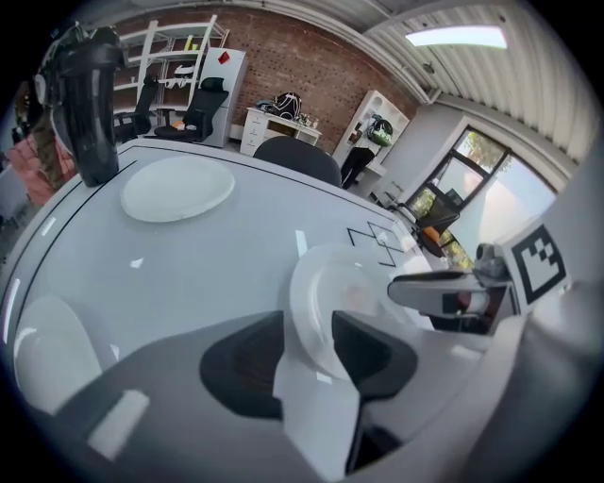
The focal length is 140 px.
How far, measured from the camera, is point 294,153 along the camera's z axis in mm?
581

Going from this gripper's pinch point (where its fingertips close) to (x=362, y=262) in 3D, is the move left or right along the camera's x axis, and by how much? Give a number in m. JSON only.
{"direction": "right", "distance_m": 0.068}

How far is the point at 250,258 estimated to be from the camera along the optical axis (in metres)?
0.13

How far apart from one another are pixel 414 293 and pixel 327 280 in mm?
99

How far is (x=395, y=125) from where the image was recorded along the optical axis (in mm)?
2048

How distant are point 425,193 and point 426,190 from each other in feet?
0.27

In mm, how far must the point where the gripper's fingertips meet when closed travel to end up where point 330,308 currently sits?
29

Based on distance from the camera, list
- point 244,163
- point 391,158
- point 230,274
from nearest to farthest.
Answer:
point 230,274
point 244,163
point 391,158

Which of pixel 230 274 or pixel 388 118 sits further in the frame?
pixel 388 118

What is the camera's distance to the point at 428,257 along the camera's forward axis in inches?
62.51

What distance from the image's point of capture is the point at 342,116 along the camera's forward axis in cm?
211.6

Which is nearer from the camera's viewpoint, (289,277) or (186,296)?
(186,296)

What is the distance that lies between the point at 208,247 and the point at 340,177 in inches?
26.33

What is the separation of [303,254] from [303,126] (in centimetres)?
239.6

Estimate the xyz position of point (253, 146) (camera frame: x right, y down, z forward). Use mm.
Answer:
(-833, -1507, 1951)

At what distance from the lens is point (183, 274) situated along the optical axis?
95mm

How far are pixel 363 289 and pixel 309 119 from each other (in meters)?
3.01

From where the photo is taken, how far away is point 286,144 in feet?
1.85

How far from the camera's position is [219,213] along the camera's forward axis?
14.9 centimetres

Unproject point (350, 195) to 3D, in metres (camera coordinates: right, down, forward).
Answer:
(0.115, -0.116, 0.346)

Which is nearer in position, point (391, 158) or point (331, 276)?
point (331, 276)

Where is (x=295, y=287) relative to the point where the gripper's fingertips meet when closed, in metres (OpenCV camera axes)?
(-0.017, -0.012, 0.013)

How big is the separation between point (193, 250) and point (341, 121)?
318.5cm

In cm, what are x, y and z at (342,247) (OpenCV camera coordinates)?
(4.6, 0.9, 17.8)

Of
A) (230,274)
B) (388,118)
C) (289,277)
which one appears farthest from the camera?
(388,118)

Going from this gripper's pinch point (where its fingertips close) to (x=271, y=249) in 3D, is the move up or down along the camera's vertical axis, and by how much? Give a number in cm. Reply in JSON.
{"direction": "up", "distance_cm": 4.4}

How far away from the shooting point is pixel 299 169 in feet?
1.99
